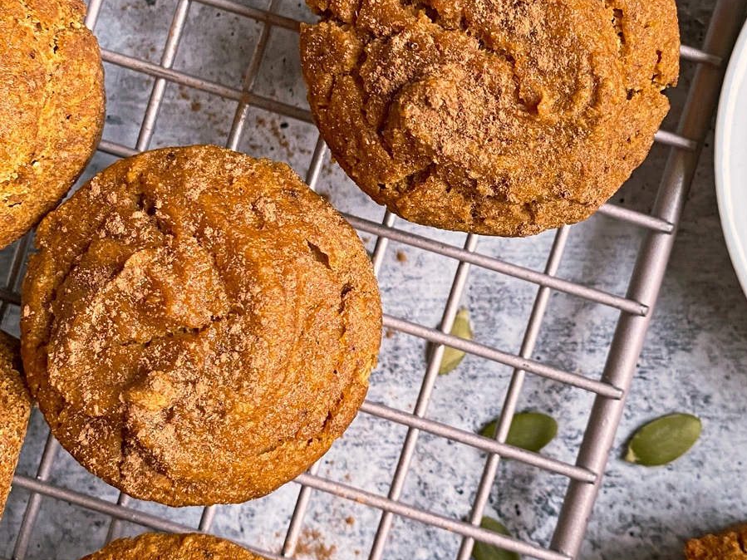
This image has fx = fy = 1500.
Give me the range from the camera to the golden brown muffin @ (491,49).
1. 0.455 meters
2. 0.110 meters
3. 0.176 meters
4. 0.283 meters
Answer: 4
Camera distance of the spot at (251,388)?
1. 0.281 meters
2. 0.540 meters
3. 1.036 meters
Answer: 1
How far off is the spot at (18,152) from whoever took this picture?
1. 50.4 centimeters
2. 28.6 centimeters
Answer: 2
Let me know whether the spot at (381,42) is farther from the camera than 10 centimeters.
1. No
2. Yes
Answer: 2
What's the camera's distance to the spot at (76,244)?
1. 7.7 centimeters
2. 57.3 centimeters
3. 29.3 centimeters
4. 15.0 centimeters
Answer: 3
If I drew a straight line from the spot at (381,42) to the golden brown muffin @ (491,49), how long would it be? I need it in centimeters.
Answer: 2.2 centimeters
